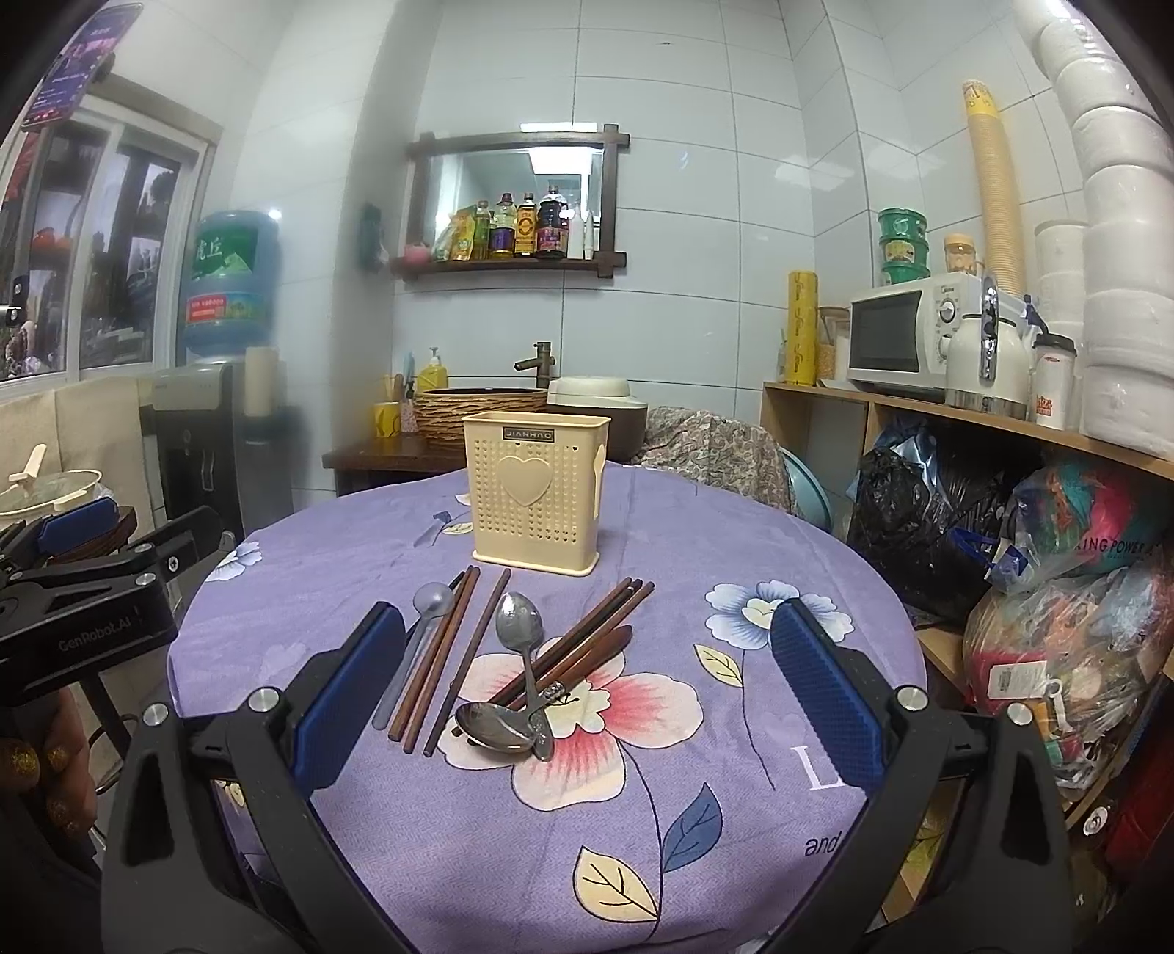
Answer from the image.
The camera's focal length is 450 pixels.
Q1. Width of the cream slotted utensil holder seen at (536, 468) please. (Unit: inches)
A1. approximately 5.3 inches

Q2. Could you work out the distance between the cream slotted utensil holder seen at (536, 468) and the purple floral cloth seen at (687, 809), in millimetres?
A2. approximately 324 millimetres

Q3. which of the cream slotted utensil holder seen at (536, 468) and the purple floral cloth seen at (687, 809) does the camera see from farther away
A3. the cream slotted utensil holder

